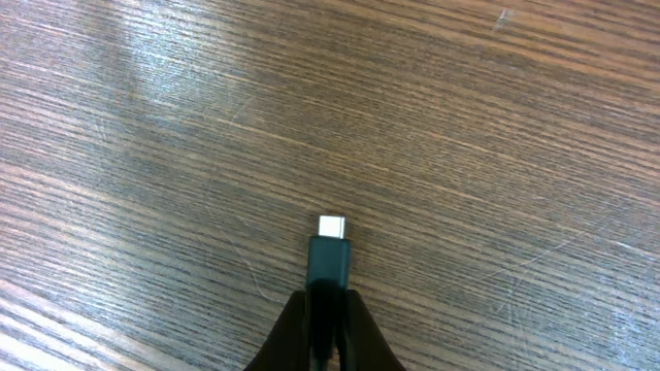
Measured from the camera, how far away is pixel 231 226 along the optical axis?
10.5cm

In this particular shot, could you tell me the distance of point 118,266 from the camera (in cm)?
10.6

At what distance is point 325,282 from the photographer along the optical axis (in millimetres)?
96

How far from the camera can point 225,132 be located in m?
0.11

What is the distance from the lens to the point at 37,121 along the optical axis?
0.11m

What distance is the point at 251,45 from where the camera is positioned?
0.11 m

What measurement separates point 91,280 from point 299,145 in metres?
0.08

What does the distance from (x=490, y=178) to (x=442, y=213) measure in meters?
0.02

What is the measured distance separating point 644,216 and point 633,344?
3.6cm

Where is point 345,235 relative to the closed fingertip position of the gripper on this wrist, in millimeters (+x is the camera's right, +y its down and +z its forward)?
(6, -19, 7)

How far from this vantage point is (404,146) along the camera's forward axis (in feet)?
0.34

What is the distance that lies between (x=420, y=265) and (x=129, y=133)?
102 mm

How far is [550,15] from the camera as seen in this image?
10.4 cm

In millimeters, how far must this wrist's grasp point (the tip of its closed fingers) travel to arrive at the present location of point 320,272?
10

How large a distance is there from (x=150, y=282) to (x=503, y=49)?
0.438ft

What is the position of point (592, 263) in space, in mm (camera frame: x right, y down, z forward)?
(78, 23, 97)

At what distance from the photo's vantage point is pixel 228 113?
0.356ft

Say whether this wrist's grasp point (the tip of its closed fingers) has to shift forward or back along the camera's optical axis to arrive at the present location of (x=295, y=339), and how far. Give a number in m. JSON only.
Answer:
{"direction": "back", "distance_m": 0.030}

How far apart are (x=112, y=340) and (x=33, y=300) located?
1.18 inches

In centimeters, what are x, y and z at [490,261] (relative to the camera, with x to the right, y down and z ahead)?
(4.8, 2.3, 9.9)

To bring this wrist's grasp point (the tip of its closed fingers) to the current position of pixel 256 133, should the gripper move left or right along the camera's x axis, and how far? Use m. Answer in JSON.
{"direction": "left", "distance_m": 0.022}

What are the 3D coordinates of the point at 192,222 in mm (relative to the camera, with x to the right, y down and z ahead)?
(-43, 12, 106)
